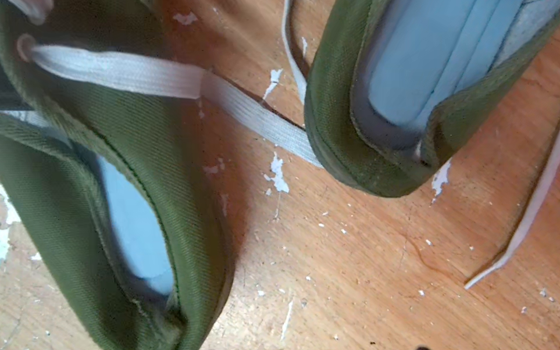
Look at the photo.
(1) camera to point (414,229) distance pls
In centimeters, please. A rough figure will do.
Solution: 21 centimeters
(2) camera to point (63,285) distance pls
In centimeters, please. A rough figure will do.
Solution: 21 centimeters
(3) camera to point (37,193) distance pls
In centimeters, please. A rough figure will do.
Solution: 20 centimeters
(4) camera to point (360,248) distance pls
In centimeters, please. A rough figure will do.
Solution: 22 centimeters
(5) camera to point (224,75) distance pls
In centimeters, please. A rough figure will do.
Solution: 20 centimeters
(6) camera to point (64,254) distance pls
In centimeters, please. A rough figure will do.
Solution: 20 centimeters
